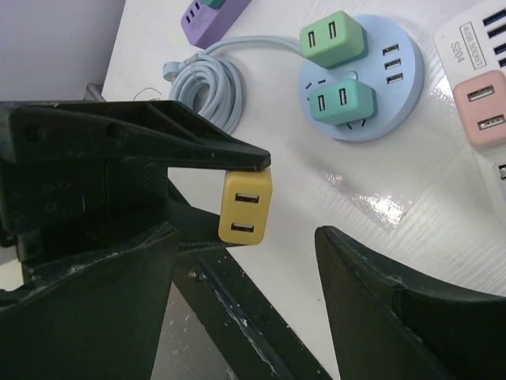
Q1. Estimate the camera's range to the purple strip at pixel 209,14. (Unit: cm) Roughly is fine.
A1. 38cm

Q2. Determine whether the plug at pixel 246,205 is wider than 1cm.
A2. yes

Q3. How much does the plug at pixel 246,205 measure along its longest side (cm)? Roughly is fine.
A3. 4cm

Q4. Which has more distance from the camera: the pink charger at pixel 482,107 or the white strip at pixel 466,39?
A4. the white strip

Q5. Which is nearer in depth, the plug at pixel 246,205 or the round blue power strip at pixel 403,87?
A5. the plug

